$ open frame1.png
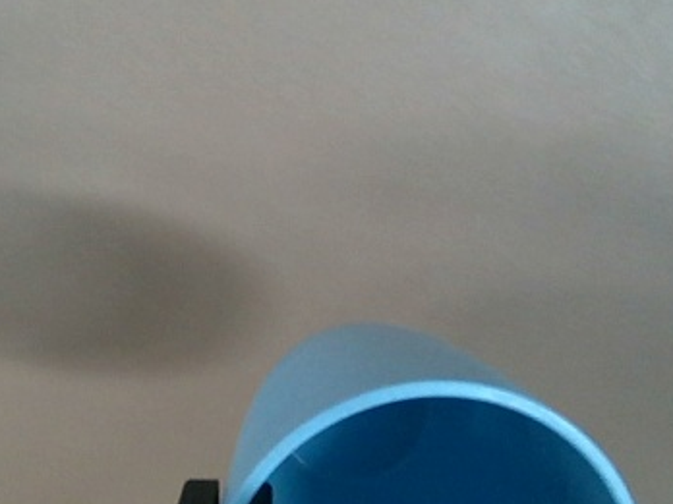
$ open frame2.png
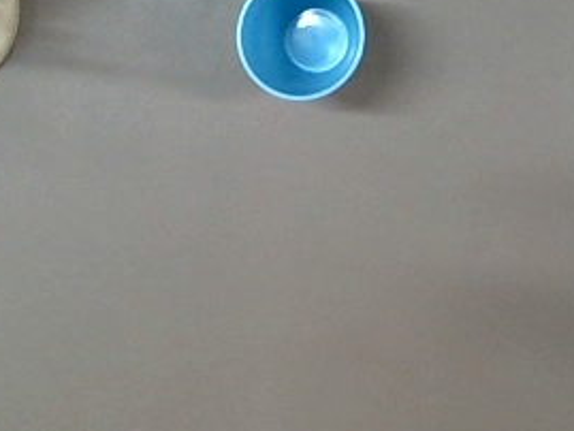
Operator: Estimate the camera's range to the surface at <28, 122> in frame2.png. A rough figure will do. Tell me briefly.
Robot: About 65 cm.
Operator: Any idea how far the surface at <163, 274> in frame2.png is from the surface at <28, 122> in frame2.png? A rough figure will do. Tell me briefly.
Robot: About 15 cm apart.
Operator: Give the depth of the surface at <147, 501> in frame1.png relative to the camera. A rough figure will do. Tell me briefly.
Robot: 35 cm from the camera.
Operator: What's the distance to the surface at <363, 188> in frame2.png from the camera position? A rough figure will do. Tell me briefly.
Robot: 62 cm or so.
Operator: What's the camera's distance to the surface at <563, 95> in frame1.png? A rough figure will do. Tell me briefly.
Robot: Estimated at 32 cm.
